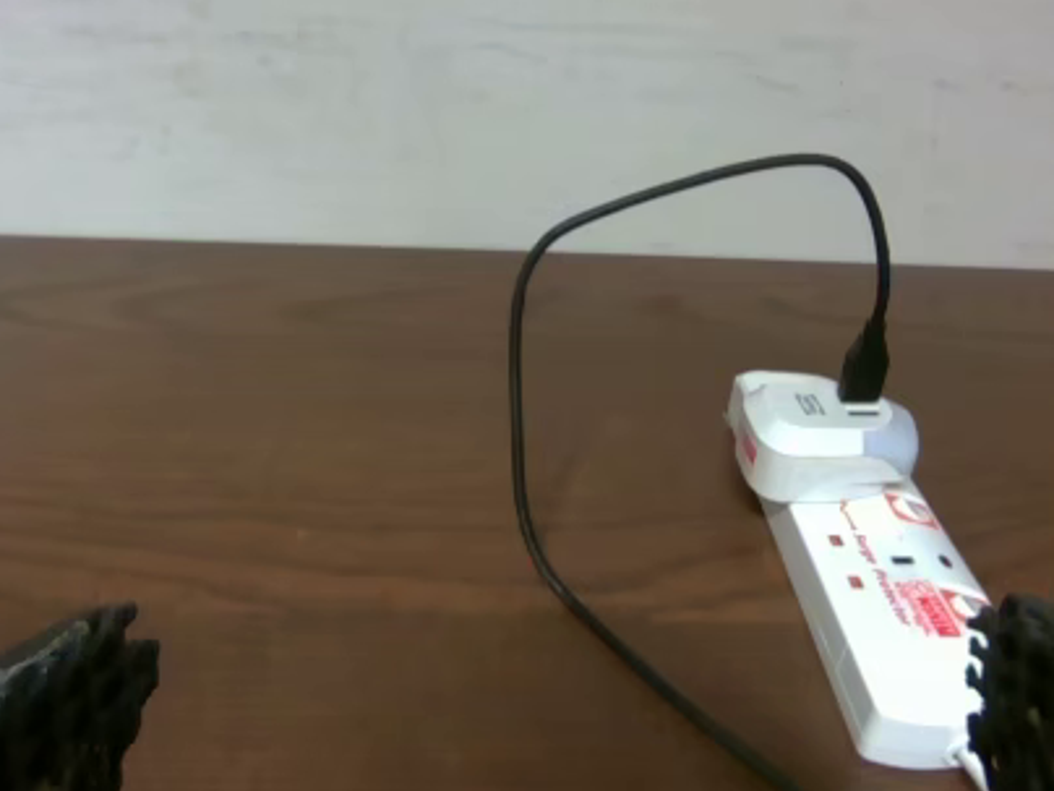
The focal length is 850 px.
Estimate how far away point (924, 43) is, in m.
0.553
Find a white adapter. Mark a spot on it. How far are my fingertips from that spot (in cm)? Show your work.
Where the fingertips would meet: at (538, 685), depth ~ 9.5 cm
White adapter: at (888, 588), depth ~ 29.6 cm
Forward = object depth - fingertip depth = 29.6 - 9.5 = 20.1 cm
Right of the fingertips ~ 12.3 cm
Down from the fingertips ~ 4.0 cm
Distance = sqrt(forward**2 + right**2 + down**2) = sqrt(20.1**2 + 12.3**2 + 4.0**2) = 23.9 cm
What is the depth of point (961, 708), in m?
0.259
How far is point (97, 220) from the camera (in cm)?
60.2
